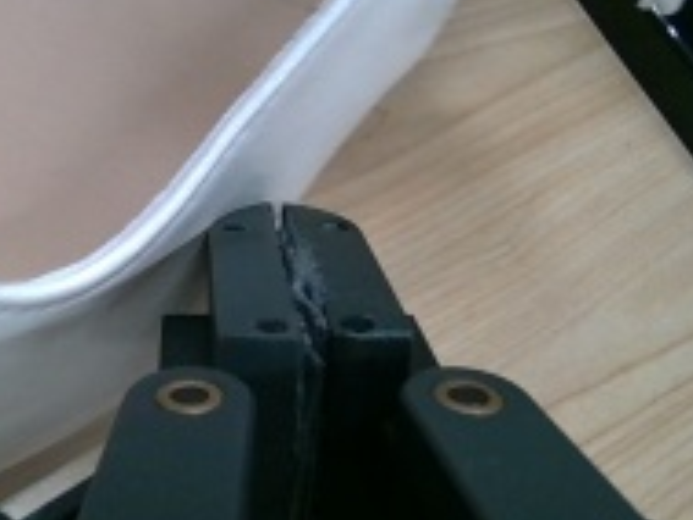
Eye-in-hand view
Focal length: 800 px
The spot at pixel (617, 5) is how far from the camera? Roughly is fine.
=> 21 centimeters from the camera.
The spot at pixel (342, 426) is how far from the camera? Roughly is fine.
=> 8 centimeters from the camera.
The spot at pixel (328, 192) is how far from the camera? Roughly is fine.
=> 15 centimeters from the camera.
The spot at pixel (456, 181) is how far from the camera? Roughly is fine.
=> 16 centimeters from the camera.
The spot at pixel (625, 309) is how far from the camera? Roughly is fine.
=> 17 centimeters from the camera.
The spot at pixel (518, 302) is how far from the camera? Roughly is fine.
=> 16 centimeters from the camera.
